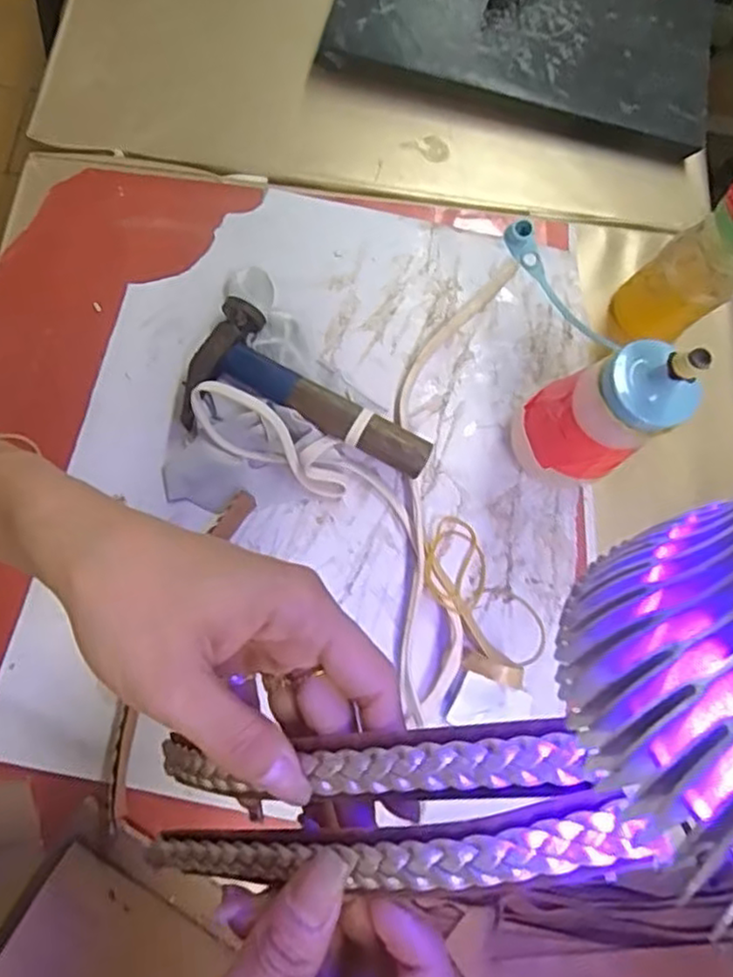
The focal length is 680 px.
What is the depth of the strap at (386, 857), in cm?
21.4
